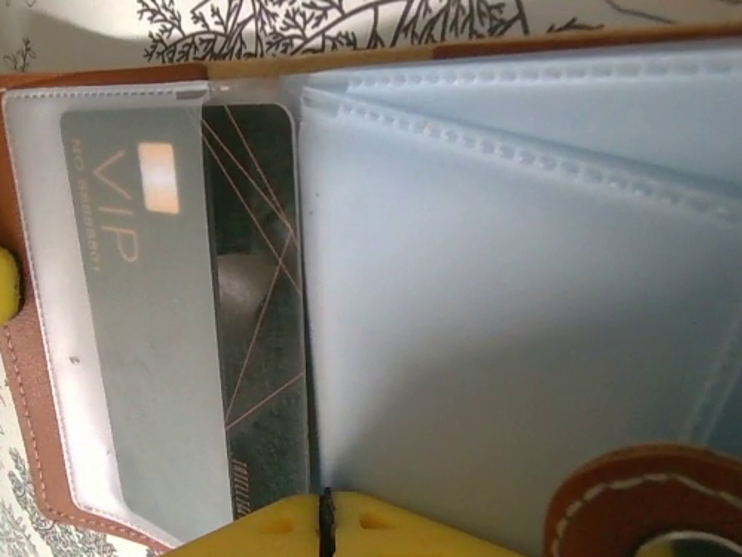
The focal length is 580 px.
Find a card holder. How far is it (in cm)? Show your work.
Pixel: (530, 306)
Edges: (308, 293), (728, 393)
Span in the image = √((728 - 308)² + (393 - 293)²) = 432 px
Physical span ≈ 5.0 cm
Distance = focal length · physical span / span in the image = 580 · 5.0 / 432 = 6.7 cm
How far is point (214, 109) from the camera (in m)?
0.081
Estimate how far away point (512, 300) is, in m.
0.065
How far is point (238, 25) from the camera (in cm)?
9.0
